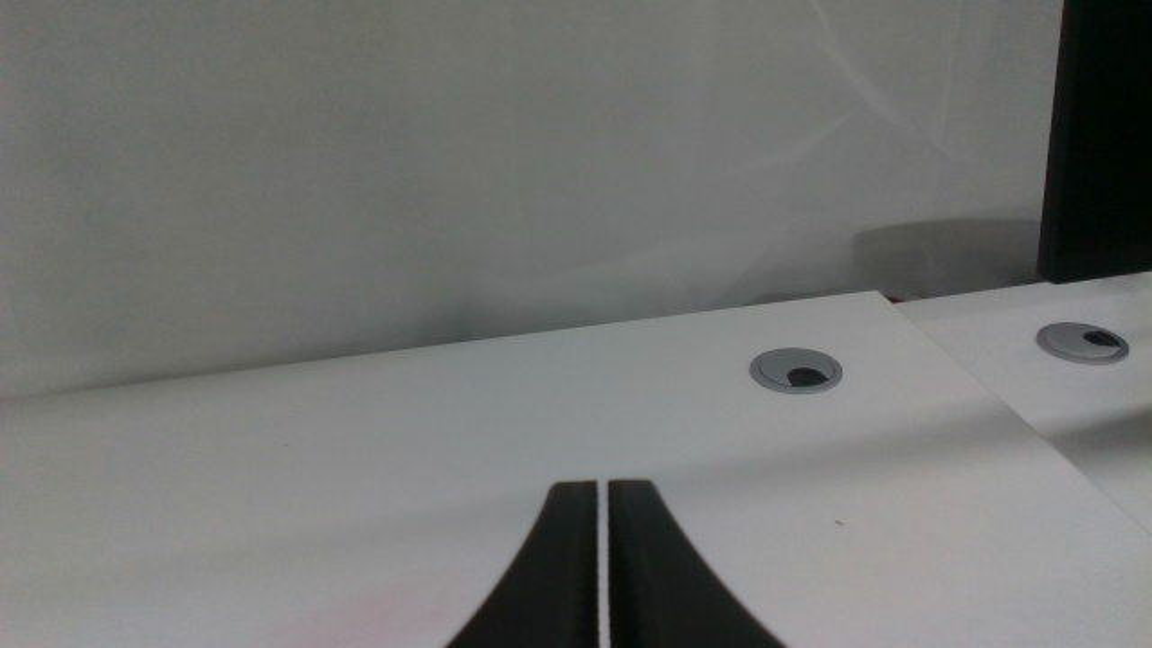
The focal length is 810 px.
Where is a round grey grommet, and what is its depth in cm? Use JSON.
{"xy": [789, 369], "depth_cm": 52.7}
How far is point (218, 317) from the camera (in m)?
0.566
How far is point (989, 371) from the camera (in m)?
0.543
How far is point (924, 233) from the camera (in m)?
0.673
